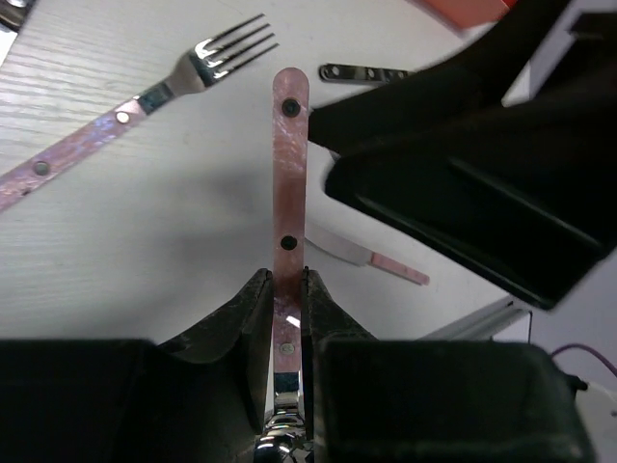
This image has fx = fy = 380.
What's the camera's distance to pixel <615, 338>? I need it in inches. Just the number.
25.6
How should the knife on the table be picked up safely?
Grip it by its handle and keep clear of the blade.
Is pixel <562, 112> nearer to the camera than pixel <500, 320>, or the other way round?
pixel <562, 112>
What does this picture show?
A dark gripper holds a utensil by its pinkish handle above a pale table where a fork, a knife and other items lie.
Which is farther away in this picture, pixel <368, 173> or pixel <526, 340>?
pixel <526, 340>
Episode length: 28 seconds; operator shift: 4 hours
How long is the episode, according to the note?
28 seconds
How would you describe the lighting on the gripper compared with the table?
Gripper in deep shadow, table brighter
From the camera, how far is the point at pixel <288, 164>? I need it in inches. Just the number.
5.0
